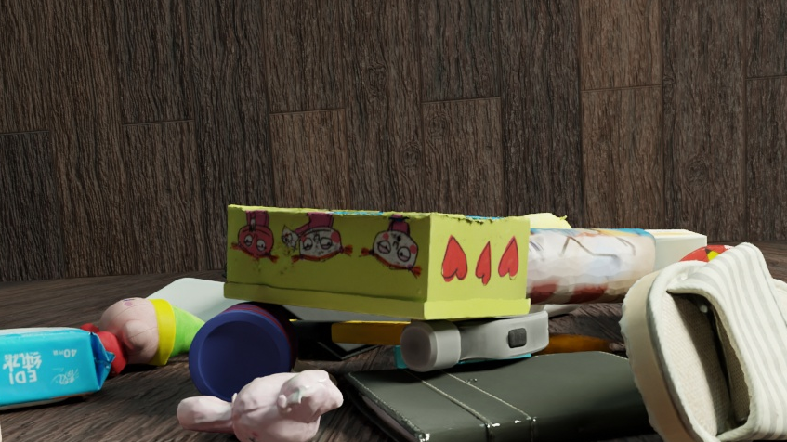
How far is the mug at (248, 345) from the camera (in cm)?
65.8
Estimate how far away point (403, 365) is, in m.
0.77
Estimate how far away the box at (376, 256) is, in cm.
64.6
